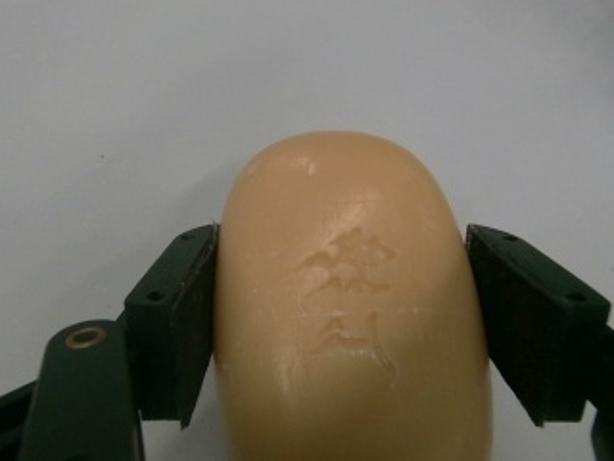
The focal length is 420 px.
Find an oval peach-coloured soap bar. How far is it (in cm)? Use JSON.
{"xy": [352, 360], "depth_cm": 7.2}
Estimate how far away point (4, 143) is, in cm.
14.2
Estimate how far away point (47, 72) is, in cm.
15.4
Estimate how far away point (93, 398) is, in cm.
5.3
